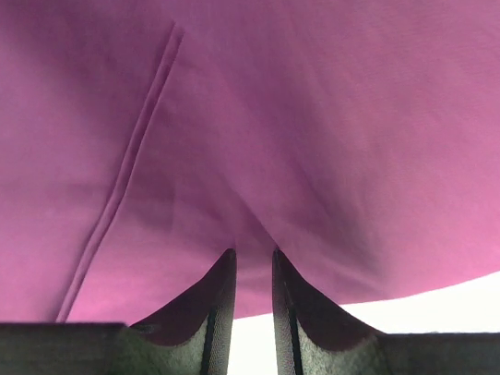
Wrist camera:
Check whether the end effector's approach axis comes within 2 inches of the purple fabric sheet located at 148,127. No
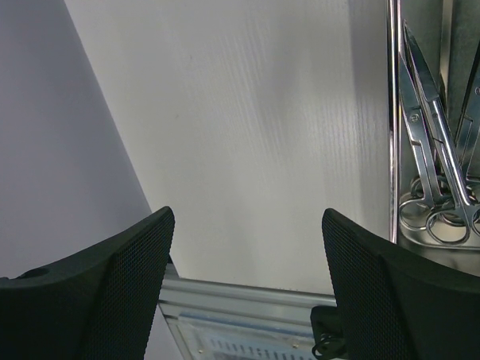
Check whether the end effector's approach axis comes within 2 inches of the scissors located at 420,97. No
